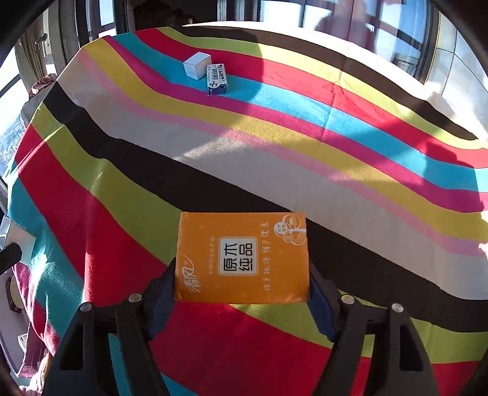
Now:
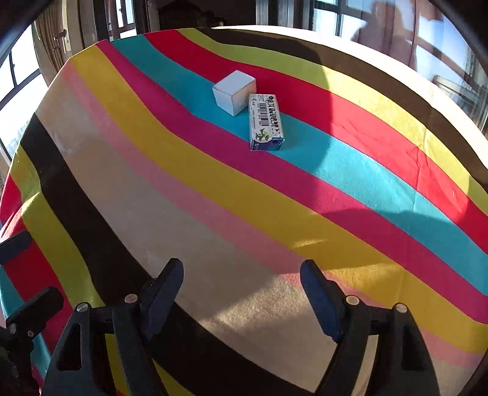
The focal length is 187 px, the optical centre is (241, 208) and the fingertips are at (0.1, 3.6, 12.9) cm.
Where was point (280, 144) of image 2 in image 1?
[225, 88]
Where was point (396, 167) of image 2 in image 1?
[313, 95]
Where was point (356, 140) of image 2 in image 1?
[281, 83]
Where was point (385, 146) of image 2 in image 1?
[304, 84]
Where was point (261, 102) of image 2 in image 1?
[213, 68]
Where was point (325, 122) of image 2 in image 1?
[258, 76]
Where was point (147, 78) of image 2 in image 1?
[138, 60]
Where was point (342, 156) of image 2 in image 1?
[269, 92]
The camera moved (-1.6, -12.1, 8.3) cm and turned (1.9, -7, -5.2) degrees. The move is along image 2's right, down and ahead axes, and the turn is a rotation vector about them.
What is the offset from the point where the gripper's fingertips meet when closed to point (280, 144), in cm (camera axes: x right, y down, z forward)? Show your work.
In image 1: (225, 88)
Lens distortion: too large to triangulate
Estimated depth ≈ 18.3 cm
Right of the camera ≈ 4.0 cm
Down from the camera ≈ -6.7 cm
Offset = (right, down, depth) − fingertips = (4.0, -6.7, 18.3) − (0.1, 3.6, 12.9) = (3.9, -10.3, 5.4) cm
Is that point where the fingertips would close? no
